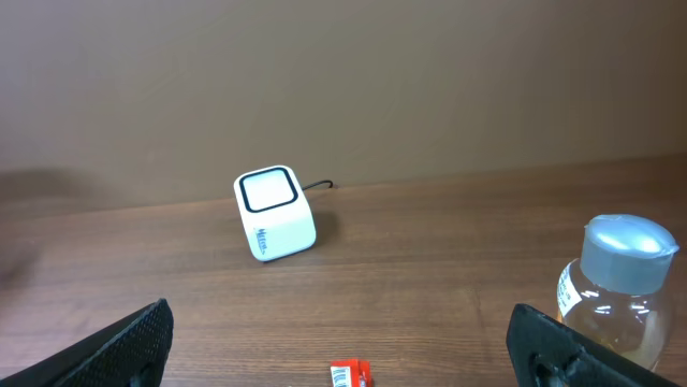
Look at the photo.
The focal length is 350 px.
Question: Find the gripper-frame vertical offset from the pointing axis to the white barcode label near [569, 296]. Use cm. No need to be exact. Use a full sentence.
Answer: The up/down offset of the white barcode label near [569, 296] from the tool axis, in the gripper frame, is 7 cm down.

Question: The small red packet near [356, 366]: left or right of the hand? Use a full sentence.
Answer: In this image, the small red packet near [356, 366] sits on the gripper's right.

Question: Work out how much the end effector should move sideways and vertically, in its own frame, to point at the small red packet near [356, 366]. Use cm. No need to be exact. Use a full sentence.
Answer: The alignment correction needed for the small red packet near [356, 366] in the tool frame is 1 cm right and 18 cm down.

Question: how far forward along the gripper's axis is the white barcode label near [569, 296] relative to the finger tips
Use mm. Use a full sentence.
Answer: The forward offset of the white barcode label near [569, 296] from the gripper's fingertips along the approach axis is 92 mm.

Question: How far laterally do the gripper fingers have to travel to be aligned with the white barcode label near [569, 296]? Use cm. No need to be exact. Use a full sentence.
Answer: For the fingers to line up with the white barcode label near [569, 296], the hand should shift 14 cm right.

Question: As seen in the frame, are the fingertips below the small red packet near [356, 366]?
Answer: No.

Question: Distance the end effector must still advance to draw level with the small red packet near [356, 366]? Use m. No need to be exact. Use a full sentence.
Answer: For the fingertips to be even with the small red packet near [356, 366], the arm must advance 0.13 m.

